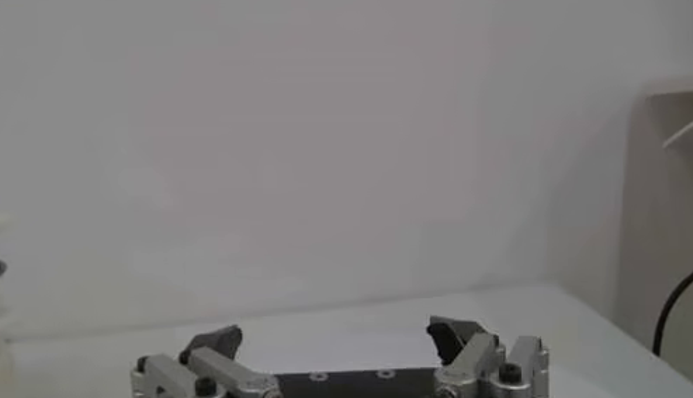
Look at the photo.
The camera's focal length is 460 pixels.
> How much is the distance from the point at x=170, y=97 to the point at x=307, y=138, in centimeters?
16.6 cm.
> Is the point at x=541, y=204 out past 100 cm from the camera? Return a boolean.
False
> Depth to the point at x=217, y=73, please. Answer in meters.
0.526 m.
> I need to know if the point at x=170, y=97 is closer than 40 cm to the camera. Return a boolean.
False
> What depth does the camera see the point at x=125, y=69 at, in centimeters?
52.4 cm.
